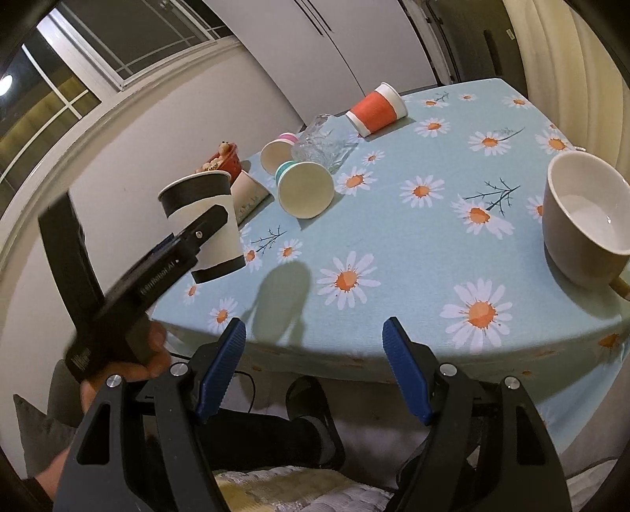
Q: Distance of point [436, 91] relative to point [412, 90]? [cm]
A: 119.7
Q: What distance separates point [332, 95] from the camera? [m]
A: 1.358
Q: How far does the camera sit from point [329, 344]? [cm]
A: 21.2
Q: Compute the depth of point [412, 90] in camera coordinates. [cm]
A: 117.8
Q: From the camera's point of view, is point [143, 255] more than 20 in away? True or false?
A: true
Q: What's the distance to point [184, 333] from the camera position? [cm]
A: 39.8
